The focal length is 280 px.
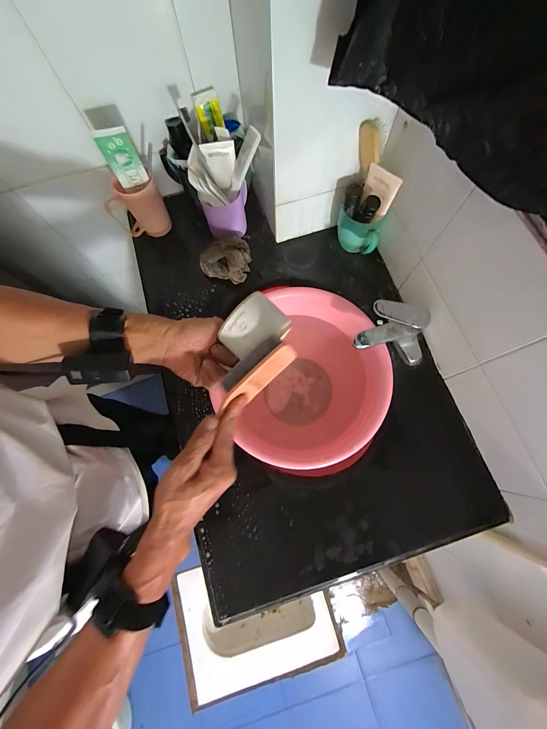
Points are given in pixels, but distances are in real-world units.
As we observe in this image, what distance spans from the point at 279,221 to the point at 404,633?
1.45 m

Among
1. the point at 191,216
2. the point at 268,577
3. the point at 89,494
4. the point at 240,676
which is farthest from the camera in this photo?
the point at 240,676

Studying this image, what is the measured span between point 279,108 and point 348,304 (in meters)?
0.32

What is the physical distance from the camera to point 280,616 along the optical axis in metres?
1.12

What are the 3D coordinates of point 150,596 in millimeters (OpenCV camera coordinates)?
(-117, 220, 263)

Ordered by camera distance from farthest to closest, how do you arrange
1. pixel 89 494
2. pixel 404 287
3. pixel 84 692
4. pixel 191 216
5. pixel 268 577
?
1. pixel 191 216
2. pixel 404 287
3. pixel 268 577
4. pixel 89 494
5. pixel 84 692

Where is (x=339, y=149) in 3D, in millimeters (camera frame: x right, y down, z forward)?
(108, -352, 452)

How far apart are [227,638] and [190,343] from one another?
129.6cm

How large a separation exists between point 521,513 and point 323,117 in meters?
0.70

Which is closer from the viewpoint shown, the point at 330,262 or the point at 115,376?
the point at 115,376

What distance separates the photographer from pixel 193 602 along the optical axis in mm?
1074

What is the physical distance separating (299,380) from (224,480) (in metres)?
0.34

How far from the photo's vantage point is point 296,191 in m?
0.51

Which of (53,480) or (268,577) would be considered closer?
(53,480)

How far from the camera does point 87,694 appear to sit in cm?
22.6

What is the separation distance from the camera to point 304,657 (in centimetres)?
103.0

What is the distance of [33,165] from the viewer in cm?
52.7

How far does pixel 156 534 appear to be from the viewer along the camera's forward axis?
27.5cm

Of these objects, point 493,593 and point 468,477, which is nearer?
point 468,477

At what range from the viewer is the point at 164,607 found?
0.27 metres

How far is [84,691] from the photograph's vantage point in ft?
0.74

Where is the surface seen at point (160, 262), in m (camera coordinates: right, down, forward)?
(-0.265, -0.241, 0.652)

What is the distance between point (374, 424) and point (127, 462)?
405 mm
